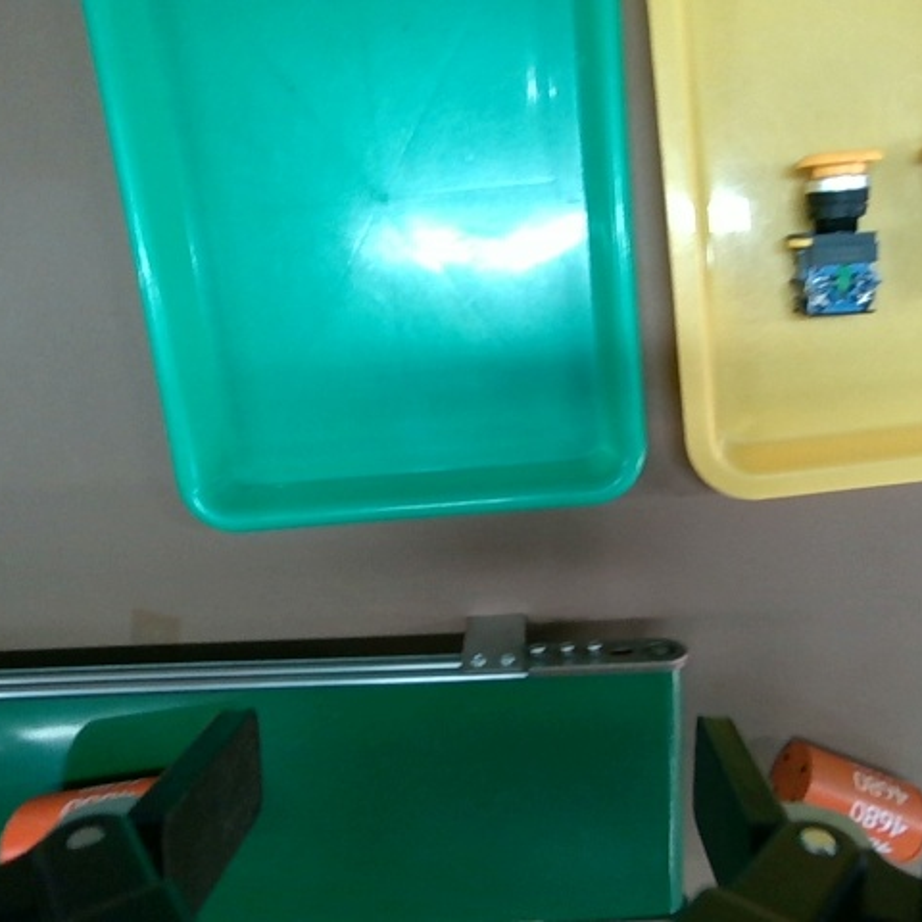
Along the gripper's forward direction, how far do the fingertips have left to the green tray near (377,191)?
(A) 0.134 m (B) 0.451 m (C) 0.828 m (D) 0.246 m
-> D
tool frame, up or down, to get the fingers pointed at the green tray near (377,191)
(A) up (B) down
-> A
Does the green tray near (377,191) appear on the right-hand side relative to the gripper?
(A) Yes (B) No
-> B
